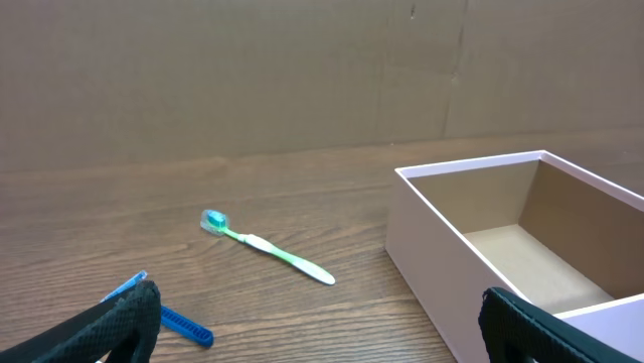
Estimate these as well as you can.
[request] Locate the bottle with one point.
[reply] not in frame
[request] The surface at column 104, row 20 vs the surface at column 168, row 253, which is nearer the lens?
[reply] surface at column 168, row 253
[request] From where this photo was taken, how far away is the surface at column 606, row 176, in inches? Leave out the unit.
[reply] 21
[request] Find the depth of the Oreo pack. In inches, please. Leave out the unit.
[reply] not in this picture
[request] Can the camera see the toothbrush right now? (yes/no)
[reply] yes
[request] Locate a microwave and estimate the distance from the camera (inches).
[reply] not in the image
